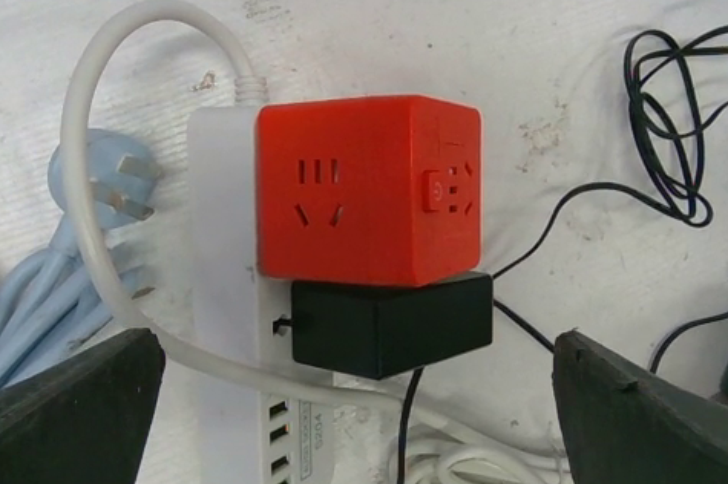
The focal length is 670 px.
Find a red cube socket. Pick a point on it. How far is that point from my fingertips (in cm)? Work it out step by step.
Where the fingertips would meet: at (353, 342), depth ≈ 14.9 cm
Red cube socket: at (368, 160), depth ≈ 20.6 cm
Forward = object depth − fingertip depth = 20.6 − 14.9 = 5.7 cm
Right of the fingertips ≈ 0.3 cm
Down from the fingertips ≈ -5.0 cm
Distance = √(forward² + right² + down²) = √(5.7² + 0.3² + (-5.0)²) = 7.6 cm
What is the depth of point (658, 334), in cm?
33.5
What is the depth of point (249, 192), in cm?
22.9
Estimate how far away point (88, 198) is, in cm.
18.7
